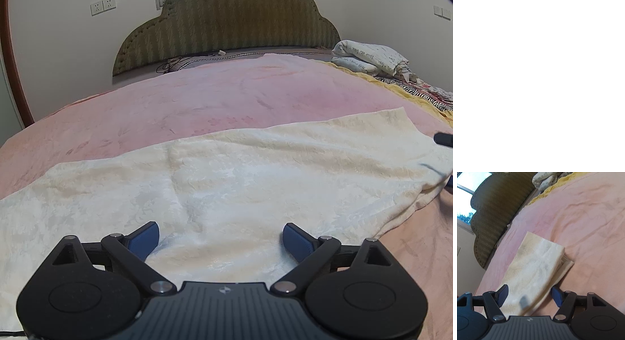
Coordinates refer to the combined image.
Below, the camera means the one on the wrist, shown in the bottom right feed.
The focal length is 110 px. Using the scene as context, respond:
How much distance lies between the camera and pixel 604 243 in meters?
0.12

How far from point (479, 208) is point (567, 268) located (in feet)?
5.38

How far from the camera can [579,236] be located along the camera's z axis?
6.47 inches

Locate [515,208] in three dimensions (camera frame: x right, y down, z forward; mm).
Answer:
(-385, -761, 1499)

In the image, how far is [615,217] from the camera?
11.6 centimetres

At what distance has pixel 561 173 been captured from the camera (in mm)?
600

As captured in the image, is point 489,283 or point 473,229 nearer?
point 489,283

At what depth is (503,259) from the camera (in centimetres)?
48.5

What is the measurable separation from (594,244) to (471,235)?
1667 millimetres

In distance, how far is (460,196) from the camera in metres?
1.15

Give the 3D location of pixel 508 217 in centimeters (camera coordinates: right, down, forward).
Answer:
(-47.9, -60.2, 148.3)

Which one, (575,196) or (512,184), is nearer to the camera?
(575,196)

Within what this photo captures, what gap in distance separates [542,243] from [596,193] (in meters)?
0.16

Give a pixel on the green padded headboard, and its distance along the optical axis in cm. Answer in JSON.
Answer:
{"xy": [497, 213], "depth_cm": 139.5}

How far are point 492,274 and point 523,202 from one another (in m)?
1.41

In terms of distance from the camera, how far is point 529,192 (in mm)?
1546

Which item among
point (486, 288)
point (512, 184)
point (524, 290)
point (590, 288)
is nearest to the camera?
point (590, 288)

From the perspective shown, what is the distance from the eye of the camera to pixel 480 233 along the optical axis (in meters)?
1.34

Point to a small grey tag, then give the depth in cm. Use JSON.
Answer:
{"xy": [524, 301], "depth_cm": 15.4}
